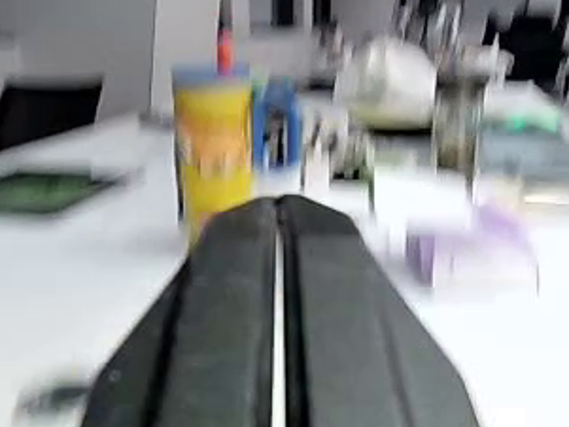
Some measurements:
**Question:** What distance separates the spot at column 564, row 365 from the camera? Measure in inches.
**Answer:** Roughly 16.6 inches.

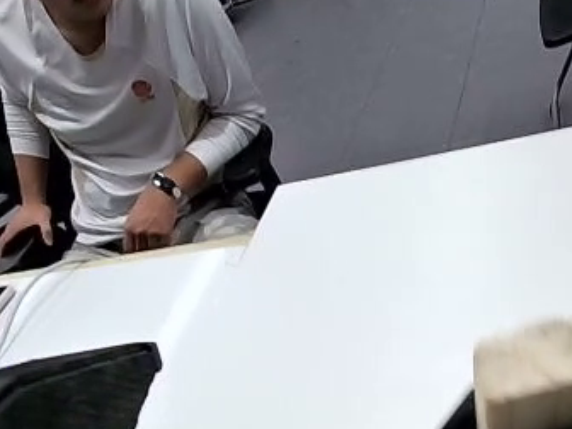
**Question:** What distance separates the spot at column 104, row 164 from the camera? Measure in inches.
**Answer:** Roughly 46.6 inches.

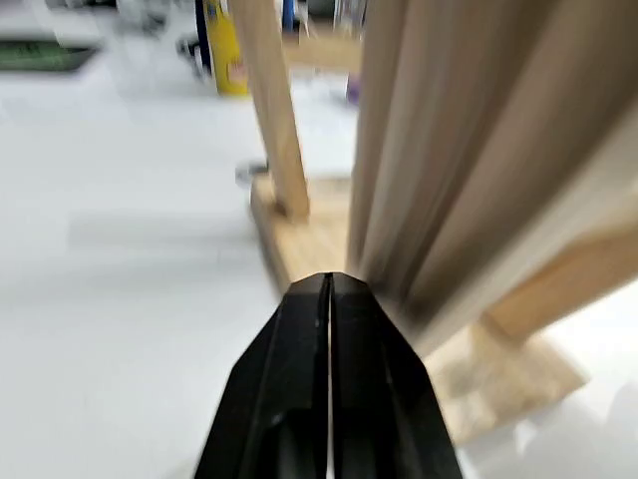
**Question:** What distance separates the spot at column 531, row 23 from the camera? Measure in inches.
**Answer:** Roughly 1.8 inches.

